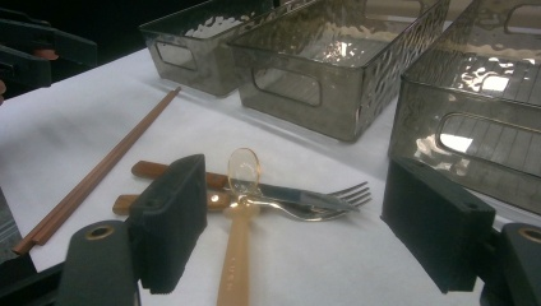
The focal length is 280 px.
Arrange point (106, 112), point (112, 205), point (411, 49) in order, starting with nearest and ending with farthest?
point (112, 205)
point (411, 49)
point (106, 112)

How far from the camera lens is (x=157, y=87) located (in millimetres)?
407

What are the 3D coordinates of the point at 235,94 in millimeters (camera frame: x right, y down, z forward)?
(-45, -76, 362)

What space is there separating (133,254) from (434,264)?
7.5cm

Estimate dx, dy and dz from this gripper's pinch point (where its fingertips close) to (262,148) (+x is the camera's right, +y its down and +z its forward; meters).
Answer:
(-0.017, -0.011, 0.163)

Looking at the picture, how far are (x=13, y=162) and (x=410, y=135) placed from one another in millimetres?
405

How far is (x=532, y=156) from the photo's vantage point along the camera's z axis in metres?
0.17

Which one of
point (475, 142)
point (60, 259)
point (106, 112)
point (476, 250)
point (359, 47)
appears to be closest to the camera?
point (476, 250)

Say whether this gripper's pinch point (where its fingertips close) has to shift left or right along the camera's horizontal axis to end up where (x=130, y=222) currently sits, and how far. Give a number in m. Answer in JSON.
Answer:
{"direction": "left", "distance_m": 0.043}

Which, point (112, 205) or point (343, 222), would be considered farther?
point (112, 205)

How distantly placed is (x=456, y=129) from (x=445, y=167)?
3.4 centimetres

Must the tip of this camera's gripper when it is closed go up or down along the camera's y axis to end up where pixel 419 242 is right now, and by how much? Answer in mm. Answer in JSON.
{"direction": "down", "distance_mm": 19}

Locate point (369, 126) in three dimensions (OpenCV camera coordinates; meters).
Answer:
(0.100, -0.026, 0.280)

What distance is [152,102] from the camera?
0.38m

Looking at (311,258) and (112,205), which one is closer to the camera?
(311,258)

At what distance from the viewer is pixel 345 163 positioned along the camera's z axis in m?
0.25

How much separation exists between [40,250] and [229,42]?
0.804 ft

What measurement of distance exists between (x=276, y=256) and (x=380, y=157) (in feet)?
0.43

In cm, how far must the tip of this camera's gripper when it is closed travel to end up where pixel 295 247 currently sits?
9.8

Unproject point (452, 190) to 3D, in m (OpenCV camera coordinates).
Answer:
(0.045, 0.009, 0.068)

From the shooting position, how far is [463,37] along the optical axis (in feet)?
1.08

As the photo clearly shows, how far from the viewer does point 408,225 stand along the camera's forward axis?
0.08 meters

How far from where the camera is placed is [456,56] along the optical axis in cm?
32.8

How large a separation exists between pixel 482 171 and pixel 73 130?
1.387 feet

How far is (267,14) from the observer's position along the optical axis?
0.37m

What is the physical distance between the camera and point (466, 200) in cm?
6.4

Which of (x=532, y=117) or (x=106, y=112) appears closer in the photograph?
(x=532, y=117)
